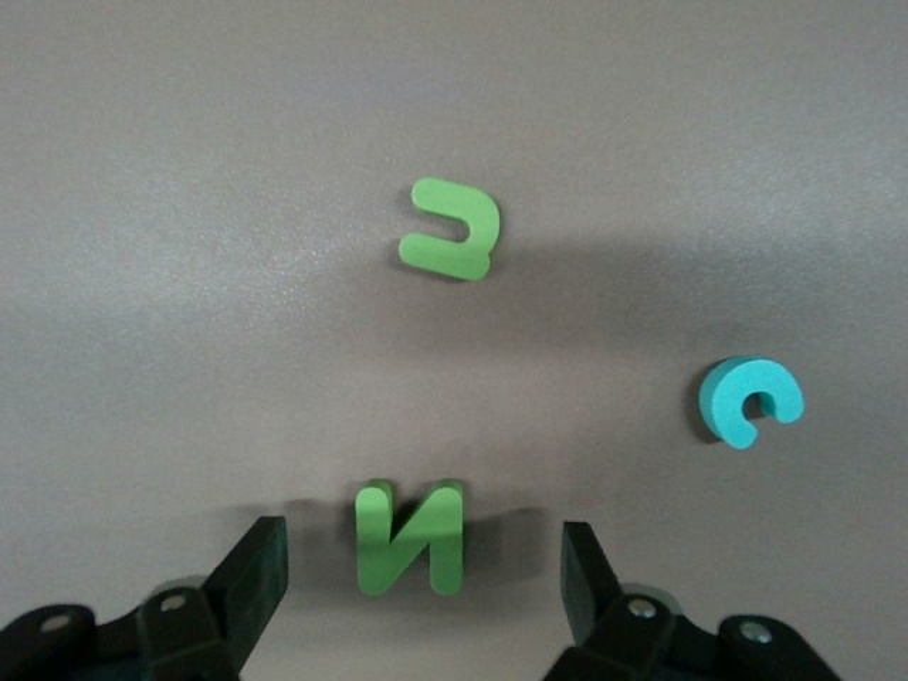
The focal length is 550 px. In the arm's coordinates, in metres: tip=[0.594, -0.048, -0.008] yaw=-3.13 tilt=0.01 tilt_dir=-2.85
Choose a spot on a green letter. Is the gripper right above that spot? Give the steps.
Green letter: at (436, 524)
Where the gripper would land: (424, 554)
Gap right in the picture ≈ 0.004 m
Gap up in the picture ≈ 0.013 m
Picture right, in the arm's axes = (cos(yaw), sin(yaw)) = (cos(-3.13), sin(-3.13)) = (-1.000, -0.012)
Picture up, in the arm's axes = (-sin(yaw), cos(yaw)) = (0.012, -1.000)
Move = gap right × picture right + gap up × picture up = 0.004 × (-1.000, -0.012) + 0.013 × (0.012, -1.000) = (-0.004, -0.013) m
Target = tip + move = (0.594, -0.048) + (-0.004, -0.013) = (0.590, -0.061) m
Distance to move = √((-0.004)² + (-0.013)²) = 0.014 m
Lined up (within 0.02 m)? 0.014 < 0.02, so yes
